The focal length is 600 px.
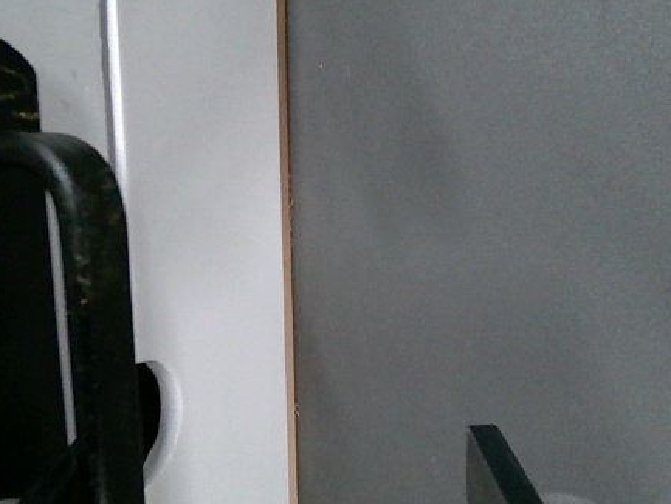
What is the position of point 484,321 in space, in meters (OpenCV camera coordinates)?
(0.063, 0.030, 0.257)

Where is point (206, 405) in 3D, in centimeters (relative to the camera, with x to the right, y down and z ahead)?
(-4.6, 5.5, 21.6)

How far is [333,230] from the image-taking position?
274mm

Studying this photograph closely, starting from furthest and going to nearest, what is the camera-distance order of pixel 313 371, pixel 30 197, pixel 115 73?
pixel 313 371 > pixel 115 73 > pixel 30 197

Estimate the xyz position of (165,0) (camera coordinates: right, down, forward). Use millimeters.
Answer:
(-53, -77, 182)

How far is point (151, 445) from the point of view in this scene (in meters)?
0.188

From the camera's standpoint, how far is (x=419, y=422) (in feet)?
0.901

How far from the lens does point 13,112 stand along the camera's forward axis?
0.433ft

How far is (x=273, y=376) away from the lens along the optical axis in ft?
0.882

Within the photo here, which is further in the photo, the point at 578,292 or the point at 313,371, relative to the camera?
the point at 313,371

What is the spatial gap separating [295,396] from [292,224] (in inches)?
3.33

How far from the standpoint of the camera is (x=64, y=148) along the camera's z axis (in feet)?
0.392

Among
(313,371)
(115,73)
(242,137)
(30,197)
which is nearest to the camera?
(30,197)

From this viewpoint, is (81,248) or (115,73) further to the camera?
(115,73)

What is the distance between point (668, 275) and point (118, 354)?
0.201 m

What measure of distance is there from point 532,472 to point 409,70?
0.179m

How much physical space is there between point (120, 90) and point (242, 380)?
12.5cm

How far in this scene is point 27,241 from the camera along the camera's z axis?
0.445ft

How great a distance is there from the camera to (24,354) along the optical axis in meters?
0.137

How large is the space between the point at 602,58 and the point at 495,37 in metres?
0.041

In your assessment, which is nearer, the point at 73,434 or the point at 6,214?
the point at 6,214

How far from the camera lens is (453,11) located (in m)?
0.241

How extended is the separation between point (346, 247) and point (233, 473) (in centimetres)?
10.6
